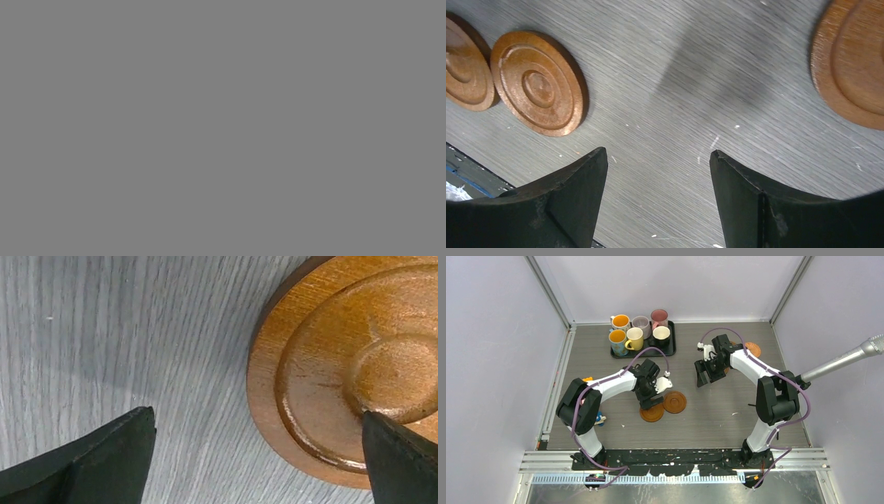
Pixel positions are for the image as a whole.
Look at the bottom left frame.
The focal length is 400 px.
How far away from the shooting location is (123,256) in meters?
0.129

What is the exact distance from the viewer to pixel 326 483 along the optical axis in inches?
7.16

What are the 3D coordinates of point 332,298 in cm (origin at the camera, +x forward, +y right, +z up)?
(11.8, 3.5, 2.5)

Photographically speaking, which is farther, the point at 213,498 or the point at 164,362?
the point at 213,498

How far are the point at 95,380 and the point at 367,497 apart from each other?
0.133 m

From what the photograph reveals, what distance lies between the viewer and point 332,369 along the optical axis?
135mm

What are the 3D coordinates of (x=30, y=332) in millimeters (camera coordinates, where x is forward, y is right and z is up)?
(152, -68, 17)

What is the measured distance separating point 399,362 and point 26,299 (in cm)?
13.1

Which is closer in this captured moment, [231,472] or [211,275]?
[211,275]

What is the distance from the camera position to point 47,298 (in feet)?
0.466

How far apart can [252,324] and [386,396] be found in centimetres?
5.7

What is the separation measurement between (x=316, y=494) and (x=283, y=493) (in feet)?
0.052

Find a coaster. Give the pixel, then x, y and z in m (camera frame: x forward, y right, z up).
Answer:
(412, 351), at (0.129, 0.066, 0.010)

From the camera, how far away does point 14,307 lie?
0.480 ft

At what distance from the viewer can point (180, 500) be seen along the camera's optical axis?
20.1cm

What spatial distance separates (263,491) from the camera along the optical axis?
19.0cm

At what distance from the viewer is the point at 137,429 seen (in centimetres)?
13.4

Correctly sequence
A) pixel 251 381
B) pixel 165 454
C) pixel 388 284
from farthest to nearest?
pixel 165 454 > pixel 251 381 > pixel 388 284
